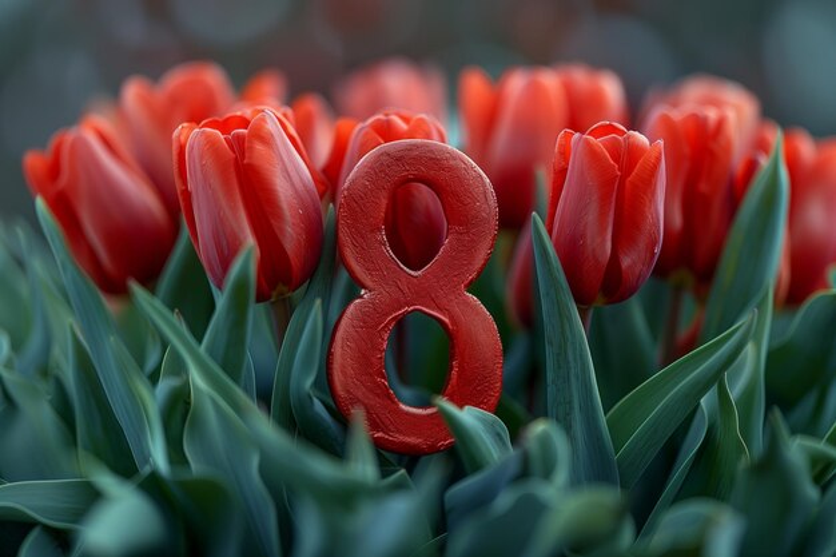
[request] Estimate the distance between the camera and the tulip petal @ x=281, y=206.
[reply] 549 millimeters.
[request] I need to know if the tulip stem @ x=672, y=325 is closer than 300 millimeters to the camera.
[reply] No.
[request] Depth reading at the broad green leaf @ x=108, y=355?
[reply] 565 millimeters.
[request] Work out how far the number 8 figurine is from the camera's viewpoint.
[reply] 566 millimeters.
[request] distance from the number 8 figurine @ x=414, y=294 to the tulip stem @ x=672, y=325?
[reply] 140 millimeters.
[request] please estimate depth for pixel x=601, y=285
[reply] 574 millimeters.
